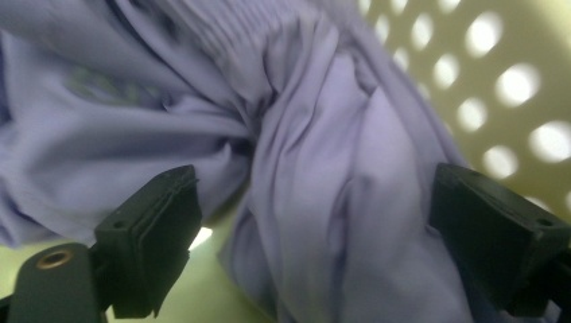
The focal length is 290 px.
**So how far away from us is the purple cloth seen at (337, 135) in this picture, in inches? No need to be exact. Leave out the unit.**
3

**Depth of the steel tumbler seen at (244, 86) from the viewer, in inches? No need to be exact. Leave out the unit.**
Not in frame

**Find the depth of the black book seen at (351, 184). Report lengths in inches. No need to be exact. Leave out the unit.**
Not in frame

